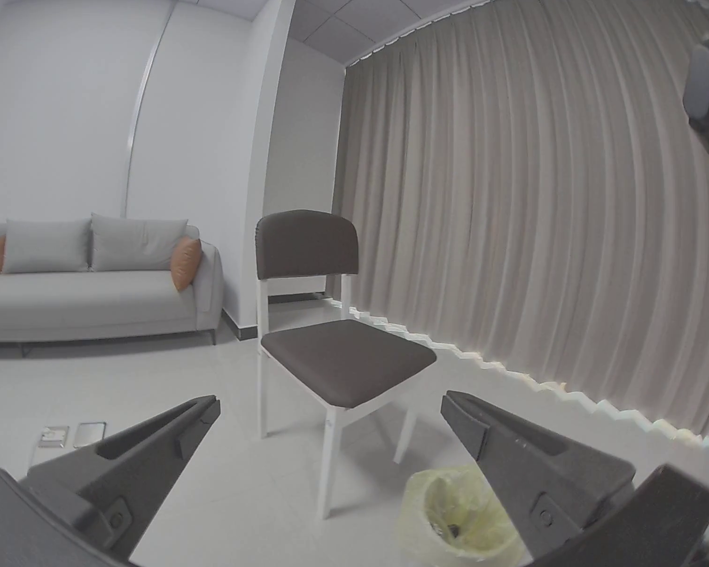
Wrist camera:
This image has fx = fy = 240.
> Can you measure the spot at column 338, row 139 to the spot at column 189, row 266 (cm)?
roughly 222.7 centimeters
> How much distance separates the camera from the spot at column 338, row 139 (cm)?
roughly 253.7 centimeters
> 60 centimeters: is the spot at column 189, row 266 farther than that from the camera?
yes
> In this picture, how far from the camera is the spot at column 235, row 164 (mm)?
roughly 1442 millimeters
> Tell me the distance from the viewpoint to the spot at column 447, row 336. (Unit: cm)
roughly 180.9 centimeters
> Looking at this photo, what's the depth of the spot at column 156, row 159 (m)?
roughly 1.387 meters
